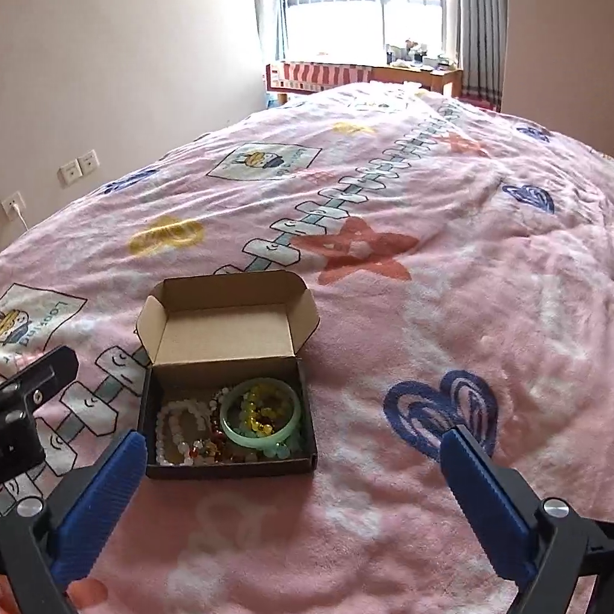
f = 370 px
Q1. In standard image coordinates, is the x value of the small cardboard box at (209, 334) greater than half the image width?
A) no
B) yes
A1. A)

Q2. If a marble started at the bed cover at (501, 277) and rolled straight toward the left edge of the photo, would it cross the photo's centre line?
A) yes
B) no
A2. A)

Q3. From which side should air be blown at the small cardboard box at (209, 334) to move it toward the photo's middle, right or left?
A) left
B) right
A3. A)

